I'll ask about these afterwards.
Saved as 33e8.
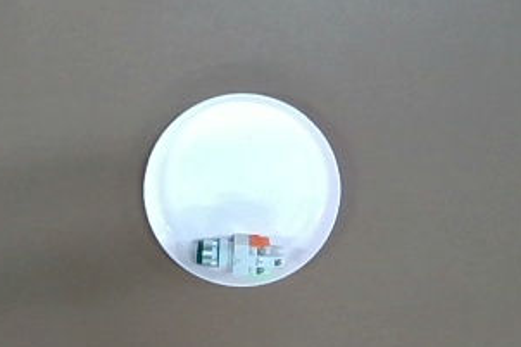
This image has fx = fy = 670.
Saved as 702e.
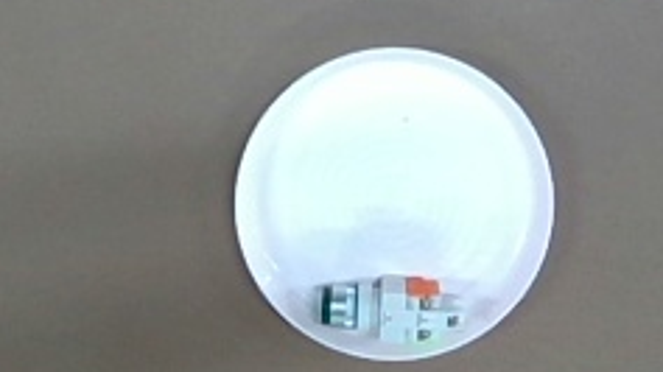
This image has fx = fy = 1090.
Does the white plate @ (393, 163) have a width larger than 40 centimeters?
Nope.
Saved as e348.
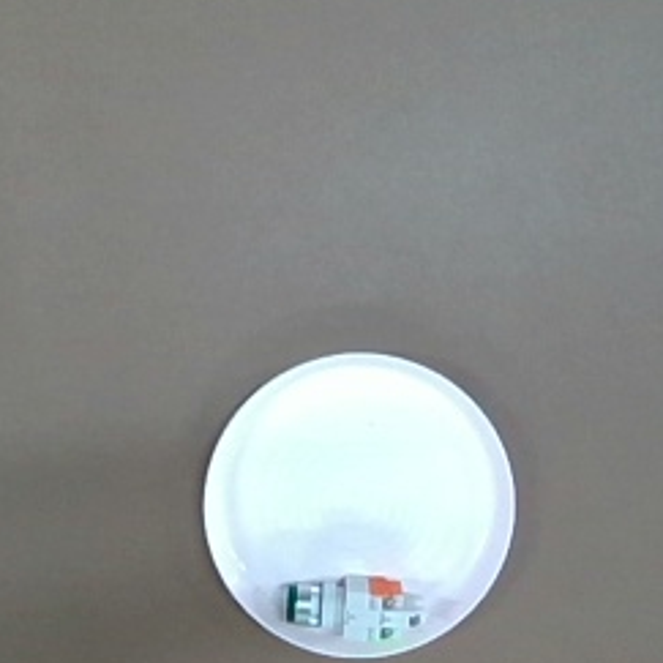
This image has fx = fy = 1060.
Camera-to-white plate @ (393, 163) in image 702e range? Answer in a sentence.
The white plate @ (393, 163) in image 702e sits about 64.0 centimeters away.
